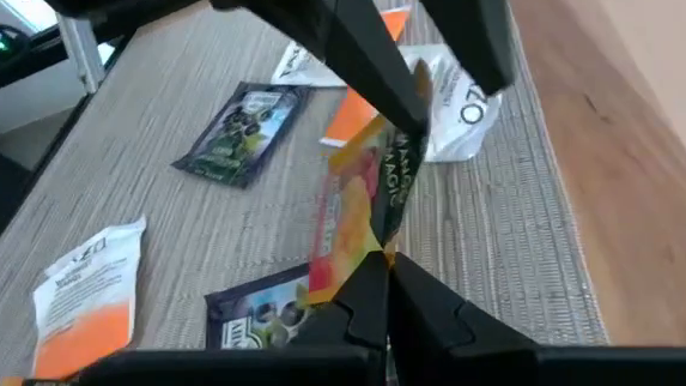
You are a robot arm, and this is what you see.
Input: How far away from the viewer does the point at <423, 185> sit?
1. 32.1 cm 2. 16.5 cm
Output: 2.
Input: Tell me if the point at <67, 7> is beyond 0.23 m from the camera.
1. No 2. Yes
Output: 1.
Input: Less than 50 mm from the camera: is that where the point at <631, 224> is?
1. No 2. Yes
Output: 1.
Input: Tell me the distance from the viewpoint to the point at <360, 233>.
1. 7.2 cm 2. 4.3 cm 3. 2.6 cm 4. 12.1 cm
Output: 4.
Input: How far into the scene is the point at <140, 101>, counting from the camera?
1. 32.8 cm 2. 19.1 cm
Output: 1.
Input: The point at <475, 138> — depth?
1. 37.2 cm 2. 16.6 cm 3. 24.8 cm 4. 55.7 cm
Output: 2.
